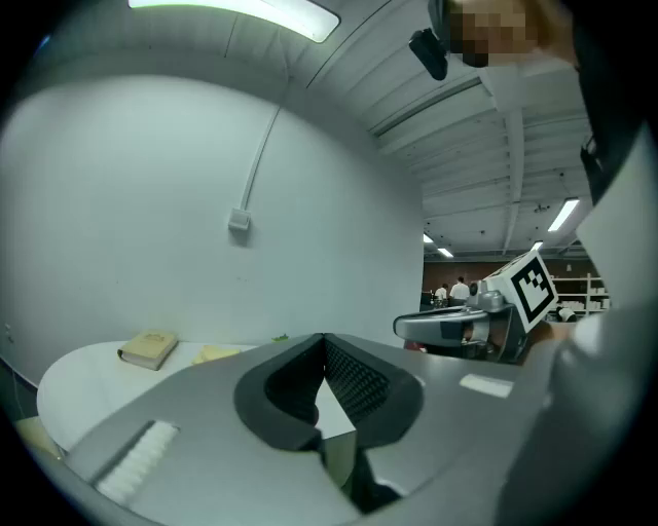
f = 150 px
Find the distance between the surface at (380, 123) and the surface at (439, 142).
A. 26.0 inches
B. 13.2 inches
A.
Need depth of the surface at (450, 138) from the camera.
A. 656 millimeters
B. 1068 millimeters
B.
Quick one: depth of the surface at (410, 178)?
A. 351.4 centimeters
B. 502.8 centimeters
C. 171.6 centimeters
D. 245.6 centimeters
C.
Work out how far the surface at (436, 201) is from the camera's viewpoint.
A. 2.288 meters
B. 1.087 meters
A.
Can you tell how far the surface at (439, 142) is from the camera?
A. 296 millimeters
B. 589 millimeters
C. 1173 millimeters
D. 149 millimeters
C.
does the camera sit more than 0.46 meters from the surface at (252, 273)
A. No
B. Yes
B.
